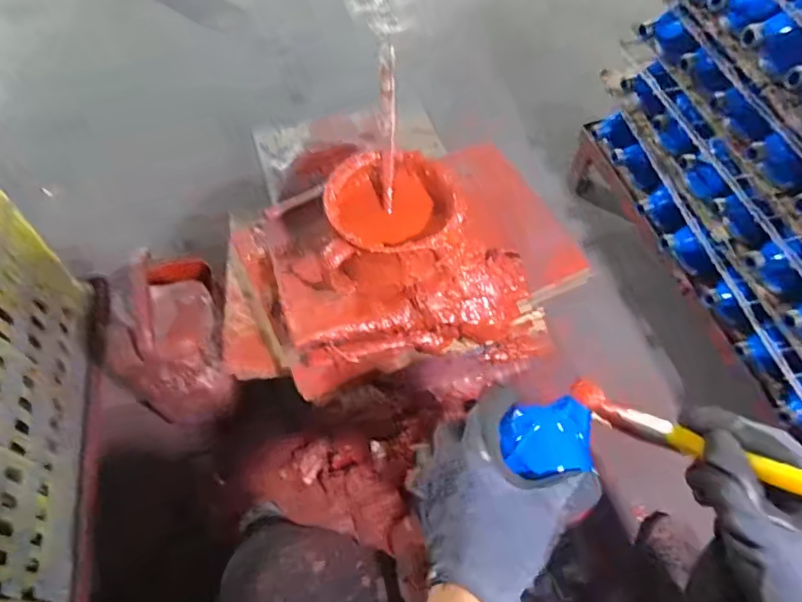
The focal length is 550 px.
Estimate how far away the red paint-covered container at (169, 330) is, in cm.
76.6
